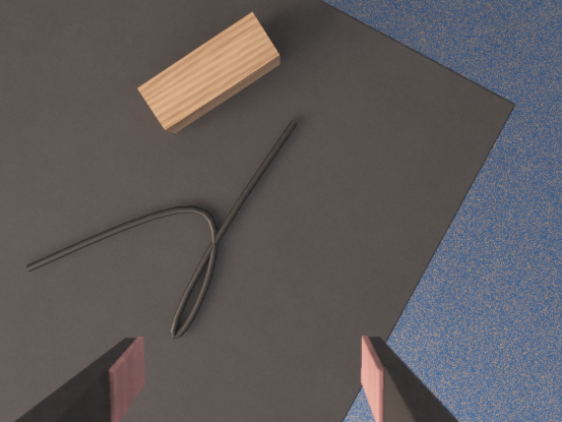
> So how far away from us is the block near x=210, y=74 in this picture (m)? Return JSON.
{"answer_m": 0.422}
> What's the camera depth reading for the spot at x=544, y=413 (m)? Return JSON.
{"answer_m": 1.185}
> please estimate depth for the spot at x=335, y=166
(in m) Return JSON.
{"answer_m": 0.469}
> For this image, determine the depth of the spot at x=189, y=240. (in m) Return JSON.
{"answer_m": 0.475}
> What is the distance between the spot at x=20, y=206 and the block near x=210, y=74, measured point to point (m)? Return JSON.
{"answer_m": 0.204}
> Please report the distance between the lens and the spot at x=496, y=71. (in m) Return JSON.
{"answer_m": 1.123}
